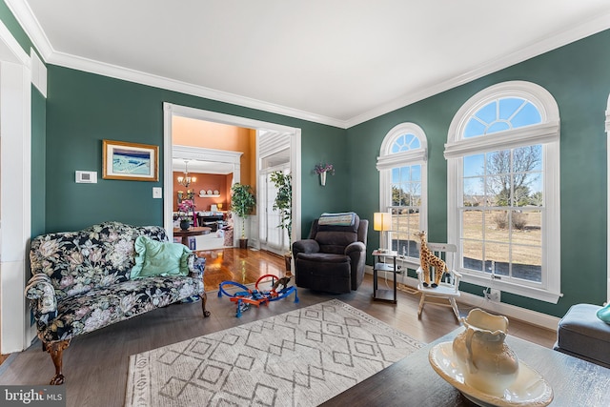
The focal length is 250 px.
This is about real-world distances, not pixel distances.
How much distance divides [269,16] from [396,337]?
9.90ft

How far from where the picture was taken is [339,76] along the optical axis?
317 centimetres

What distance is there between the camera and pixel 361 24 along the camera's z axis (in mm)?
2244

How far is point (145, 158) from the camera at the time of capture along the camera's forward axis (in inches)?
122

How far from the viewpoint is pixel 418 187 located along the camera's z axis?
12.3 feet

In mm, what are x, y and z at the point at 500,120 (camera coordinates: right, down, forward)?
(2239, -948, 2871)

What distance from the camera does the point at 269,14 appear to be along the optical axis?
2.13m

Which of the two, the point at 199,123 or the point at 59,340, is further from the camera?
the point at 199,123

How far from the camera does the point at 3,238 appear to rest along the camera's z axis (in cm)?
202

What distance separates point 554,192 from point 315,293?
284 cm

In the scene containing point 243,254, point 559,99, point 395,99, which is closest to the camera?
point 559,99

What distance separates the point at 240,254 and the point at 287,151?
265 centimetres

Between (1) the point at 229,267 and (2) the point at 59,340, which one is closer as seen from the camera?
(2) the point at 59,340

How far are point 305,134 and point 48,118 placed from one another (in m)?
3.27

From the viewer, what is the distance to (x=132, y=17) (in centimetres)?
218

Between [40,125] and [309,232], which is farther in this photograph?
[309,232]

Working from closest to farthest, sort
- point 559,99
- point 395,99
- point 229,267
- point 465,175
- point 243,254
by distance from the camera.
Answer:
point 559,99 → point 465,175 → point 395,99 → point 229,267 → point 243,254

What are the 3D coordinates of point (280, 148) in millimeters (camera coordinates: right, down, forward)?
(-552, -1255, 5703)

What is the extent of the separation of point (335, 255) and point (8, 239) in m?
3.14

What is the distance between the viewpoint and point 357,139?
15.4 ft

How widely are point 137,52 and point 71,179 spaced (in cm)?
155

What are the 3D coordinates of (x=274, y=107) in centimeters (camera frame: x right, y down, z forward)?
(-48, -155, 405)

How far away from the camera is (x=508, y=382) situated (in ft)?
2.72
